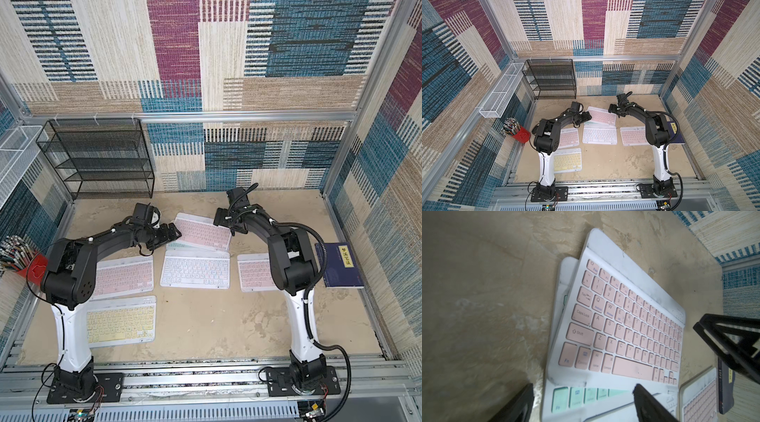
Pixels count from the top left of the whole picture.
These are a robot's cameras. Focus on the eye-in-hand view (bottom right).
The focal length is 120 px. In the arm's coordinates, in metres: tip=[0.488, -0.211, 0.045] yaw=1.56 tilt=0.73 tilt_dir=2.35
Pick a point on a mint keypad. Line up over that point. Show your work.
Mint keypad: pixel (577, 397)
Spot straight below the gripper: (578, 374)
Gap right in the picture ≈ 0.002 m
Gap up in the picture ≈ -0.023 m
Picture right, in the arm's axes = (cos(yaw), sin(yaw)) = (cos(1.56), sin(1.56)) = (0.011, 1.000)
Picture up, in the arm's axes = (-sin(yaw), cos(yaw)) = (-1.000, 0.011)
Move = gap right × picture right + gap up × picture up = 0.002 × (0.011, 1.000) + (-0.023) × (-1.000, 0.011) = (0.023, 0.002) m
Goal = tip + move = (0.488, -0.211) + (0.023, 0.002) = (0.511, -0.209) m
Distance to move = √(0.023² + 0.002²) = 0.023 m
Already lined up (within 0.02 m)? 0.023 ≥ 0.02, so no
